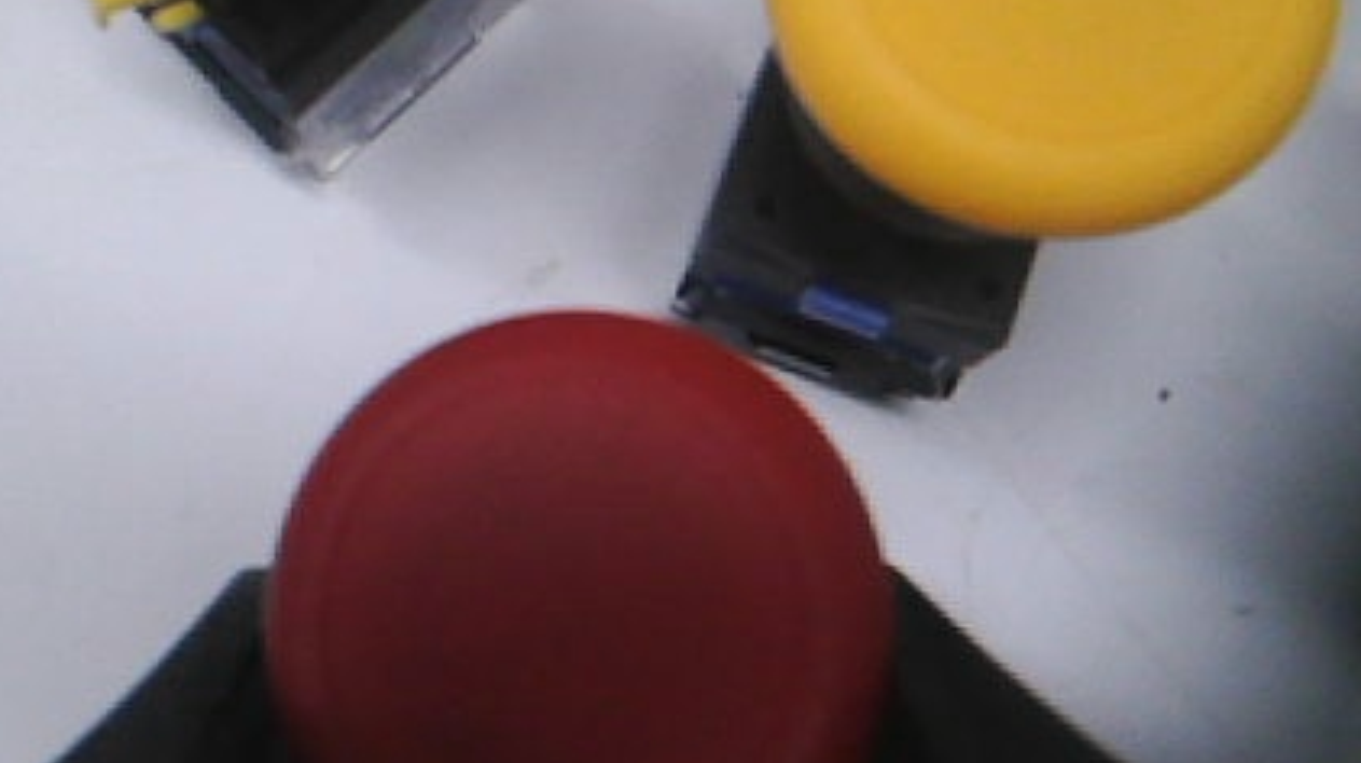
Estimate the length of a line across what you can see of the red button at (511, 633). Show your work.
Actual size ≈ 3.9 cm
Edge pixels: (269, 633), (890, 633)
Apparent size = 890 − 269 = 621 px
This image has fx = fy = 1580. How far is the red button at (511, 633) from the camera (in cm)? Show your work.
Distance from the camera = focal length × actual size ÷ apparent size = 1580 × 3.9 ÷ 621 = 9.9 cm
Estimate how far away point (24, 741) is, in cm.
16.6
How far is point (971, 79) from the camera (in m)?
0.103
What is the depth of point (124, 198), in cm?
17.8
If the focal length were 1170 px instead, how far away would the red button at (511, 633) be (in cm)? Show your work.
Distance from the camera = focal length × actual size ÷ apparent size = 1170 × 3.9 ÷ 621 = 7.3 cm
